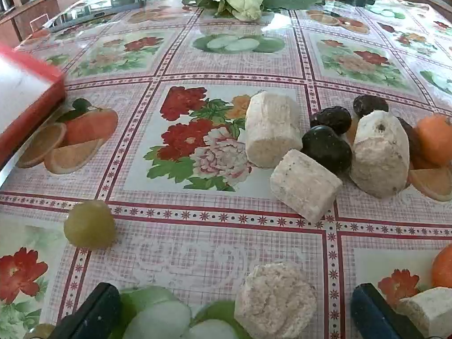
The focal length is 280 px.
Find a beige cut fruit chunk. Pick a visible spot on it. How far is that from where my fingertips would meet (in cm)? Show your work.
Where the fingertips would meet: pixel (236, 278), depth ≈ 13.1 cm
Beige cut fruit chunk: pixel (272, 115), depth ≈ 13.2 cm
Ahead = object depth - fingertip depth = 13.2 - 13.1 = 0.1 cm
Right of the fingertips ≈ 1.8 cm
Down from the fingertips ≈ -8.1 cm
Total distance = √(ahead² + right² + down²) = √(0.1² + 1.8² + (-8.1)²) = 8.3 cm
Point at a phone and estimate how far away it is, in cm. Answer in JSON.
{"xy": [84, 12], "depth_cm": 30.7}
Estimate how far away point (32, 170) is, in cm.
14.7
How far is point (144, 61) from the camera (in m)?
0.212
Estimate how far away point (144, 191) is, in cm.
13.8
